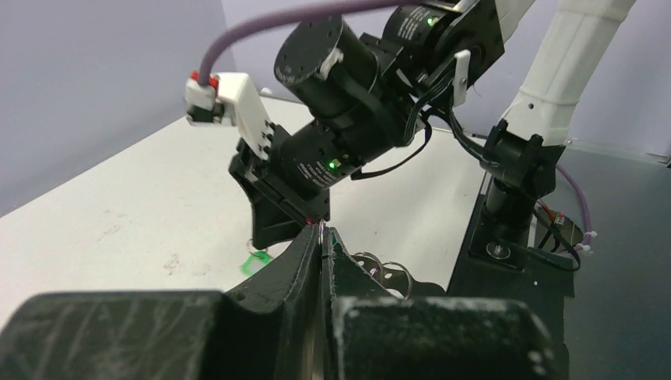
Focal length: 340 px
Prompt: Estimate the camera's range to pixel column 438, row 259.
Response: about 460 millimeters

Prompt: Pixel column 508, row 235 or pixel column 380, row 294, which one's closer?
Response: pixel column 380, row 294

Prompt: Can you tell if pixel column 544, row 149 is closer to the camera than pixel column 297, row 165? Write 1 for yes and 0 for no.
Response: 0

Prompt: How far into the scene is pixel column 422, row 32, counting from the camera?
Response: about 238 millimeters

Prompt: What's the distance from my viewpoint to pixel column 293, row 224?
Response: about 326 millimeters

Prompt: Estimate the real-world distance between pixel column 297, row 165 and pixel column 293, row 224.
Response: about 72 millimeters

